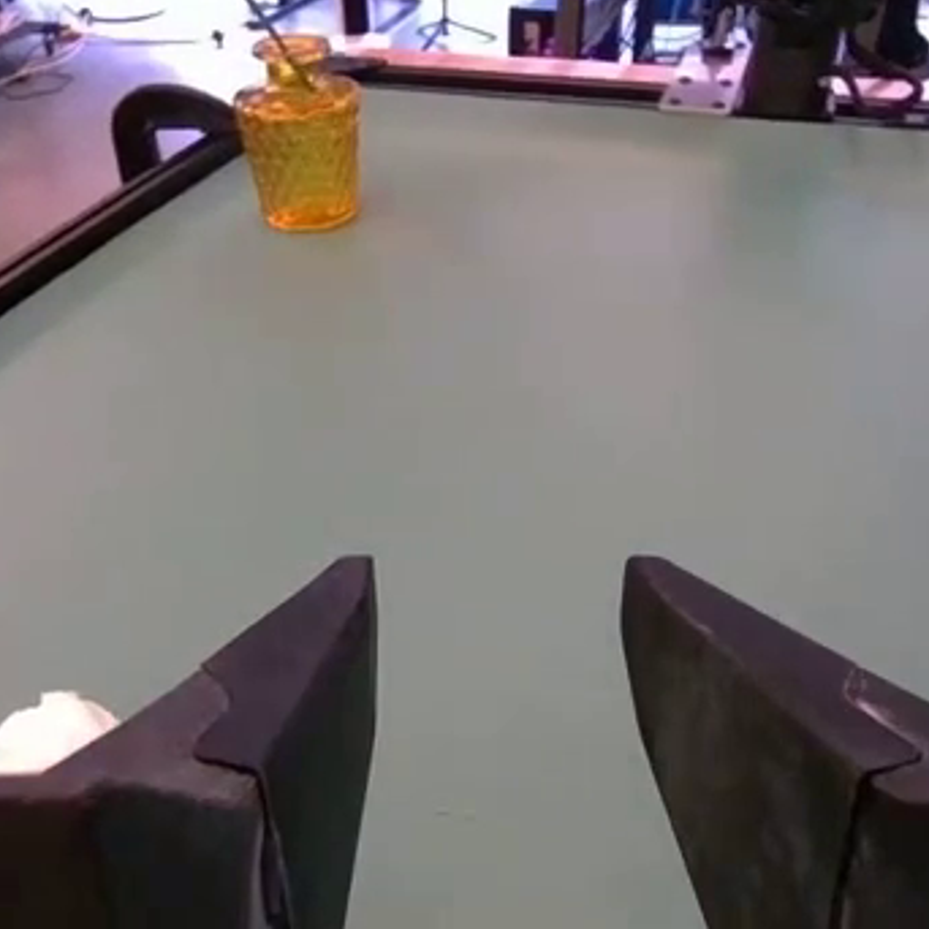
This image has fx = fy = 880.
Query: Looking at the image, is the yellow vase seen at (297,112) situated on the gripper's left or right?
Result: left
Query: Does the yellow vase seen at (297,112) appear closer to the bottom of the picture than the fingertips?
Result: no
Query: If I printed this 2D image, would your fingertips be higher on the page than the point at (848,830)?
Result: yes
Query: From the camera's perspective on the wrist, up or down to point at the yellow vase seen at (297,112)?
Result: up
